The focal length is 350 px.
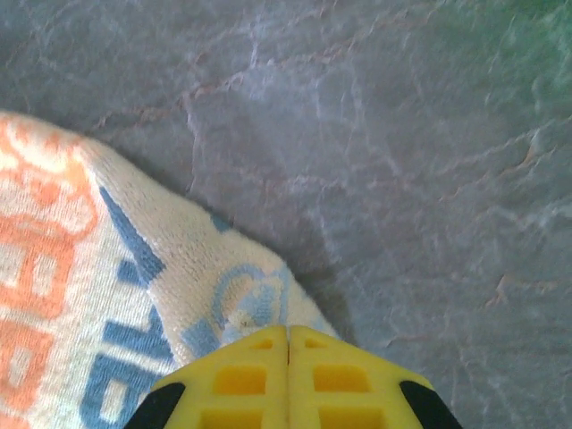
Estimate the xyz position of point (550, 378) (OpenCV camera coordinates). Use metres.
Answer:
(0.101, 0.064, 0.134)

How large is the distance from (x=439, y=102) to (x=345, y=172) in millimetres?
46

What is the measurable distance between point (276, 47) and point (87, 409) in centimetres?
17.0

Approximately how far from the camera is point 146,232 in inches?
5.08

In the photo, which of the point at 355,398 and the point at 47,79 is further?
the point at 47,79

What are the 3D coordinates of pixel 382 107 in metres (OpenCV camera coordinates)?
(0.037, -0.041, 0.139)

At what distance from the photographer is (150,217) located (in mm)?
131

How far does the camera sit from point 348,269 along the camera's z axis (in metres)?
0.142

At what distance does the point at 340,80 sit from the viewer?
0.141m

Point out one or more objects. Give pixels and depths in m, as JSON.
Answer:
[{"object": "towel", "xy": [108, 286], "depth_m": 0.144}]

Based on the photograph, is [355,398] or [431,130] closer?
[355,398]

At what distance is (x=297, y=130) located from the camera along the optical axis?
0.143 meters

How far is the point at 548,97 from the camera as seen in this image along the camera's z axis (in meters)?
0.132

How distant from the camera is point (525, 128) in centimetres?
13.3

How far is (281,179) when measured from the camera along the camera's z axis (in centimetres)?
14.4

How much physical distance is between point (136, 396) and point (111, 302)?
0.131ft
